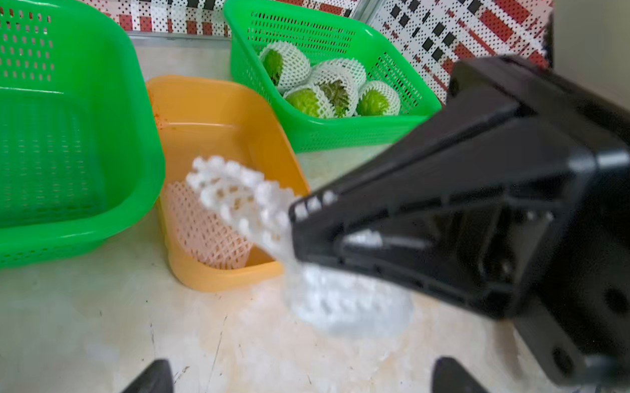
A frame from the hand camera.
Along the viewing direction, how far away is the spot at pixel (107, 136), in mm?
334

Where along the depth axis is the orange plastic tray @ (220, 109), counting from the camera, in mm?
443

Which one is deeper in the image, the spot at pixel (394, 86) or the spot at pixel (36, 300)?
spot at pixel (394, 86)

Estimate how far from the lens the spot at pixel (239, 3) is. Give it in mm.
500

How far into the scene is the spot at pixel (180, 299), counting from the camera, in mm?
319

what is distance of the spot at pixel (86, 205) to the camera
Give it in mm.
319

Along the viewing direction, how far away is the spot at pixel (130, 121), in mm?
294

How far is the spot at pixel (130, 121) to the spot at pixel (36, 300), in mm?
156

